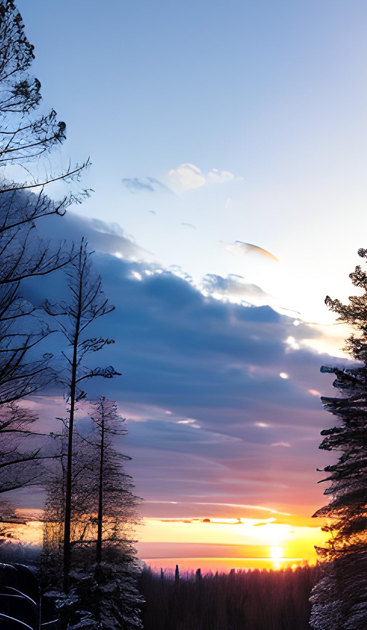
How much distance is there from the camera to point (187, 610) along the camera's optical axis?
218 feet

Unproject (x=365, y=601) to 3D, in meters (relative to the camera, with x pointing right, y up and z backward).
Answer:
(8.18, -12.86, -26.64)

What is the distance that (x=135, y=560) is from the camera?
31.5 metres

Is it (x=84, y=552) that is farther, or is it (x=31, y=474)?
(x=84, y=552)

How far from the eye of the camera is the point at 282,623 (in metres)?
66.0

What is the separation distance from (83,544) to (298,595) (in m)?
48.4

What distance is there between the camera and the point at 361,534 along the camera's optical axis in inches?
1070

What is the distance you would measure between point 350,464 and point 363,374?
154 inches

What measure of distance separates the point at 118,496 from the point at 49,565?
4.95 metres

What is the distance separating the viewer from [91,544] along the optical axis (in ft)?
103

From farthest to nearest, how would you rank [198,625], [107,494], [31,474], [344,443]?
1. [198,625]
2. [107,494]
3. [344,443]
4. [31,474]

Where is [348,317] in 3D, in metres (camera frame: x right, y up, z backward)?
(7.19, -0.18, -27.34)

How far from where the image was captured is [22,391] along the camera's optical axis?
18.3 metres

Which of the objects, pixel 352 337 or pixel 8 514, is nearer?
pixel 8 514

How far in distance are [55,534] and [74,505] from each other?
4.52m

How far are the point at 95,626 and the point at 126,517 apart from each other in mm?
5575

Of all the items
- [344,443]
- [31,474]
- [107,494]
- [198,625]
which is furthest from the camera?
[198,625]

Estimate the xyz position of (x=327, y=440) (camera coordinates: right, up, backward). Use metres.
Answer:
(6.29, -5.50, -26.88)

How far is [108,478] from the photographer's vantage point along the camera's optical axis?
1272 inches

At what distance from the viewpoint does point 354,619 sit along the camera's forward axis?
1045 inches

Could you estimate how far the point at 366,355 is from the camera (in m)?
26.9

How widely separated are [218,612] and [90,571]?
142ft
